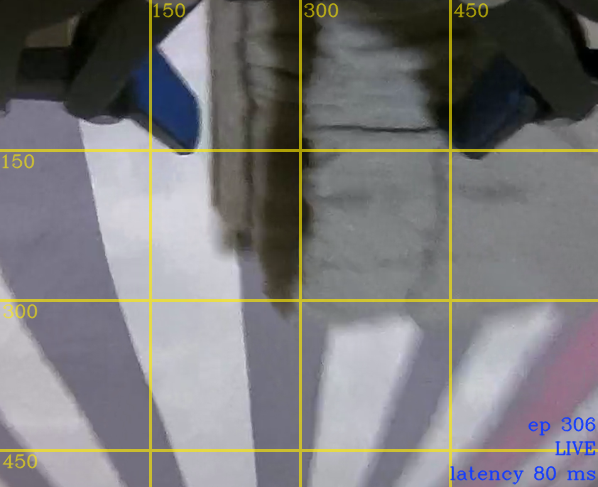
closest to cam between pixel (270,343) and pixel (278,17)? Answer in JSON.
{"estimate": "pixel (278,17)"}
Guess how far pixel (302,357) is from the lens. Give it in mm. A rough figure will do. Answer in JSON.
{"estimate_mm": 285}
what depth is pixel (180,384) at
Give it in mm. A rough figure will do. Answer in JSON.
{"estimate_mm": 278}
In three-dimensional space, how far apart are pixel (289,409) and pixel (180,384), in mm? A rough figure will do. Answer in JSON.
{"estimate_mm": 80}
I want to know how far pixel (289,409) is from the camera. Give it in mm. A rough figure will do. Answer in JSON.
{"estimate_mm": 323}
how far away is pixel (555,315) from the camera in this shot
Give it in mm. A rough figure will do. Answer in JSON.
{"estimate_mm": 311}
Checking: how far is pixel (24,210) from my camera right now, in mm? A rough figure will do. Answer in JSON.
{"estimate_mm": 182}
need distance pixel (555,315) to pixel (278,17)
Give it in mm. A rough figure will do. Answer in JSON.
{"estimate_mm": 271}
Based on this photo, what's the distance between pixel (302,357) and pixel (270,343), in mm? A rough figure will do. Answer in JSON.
{"estimate_mm": 25}
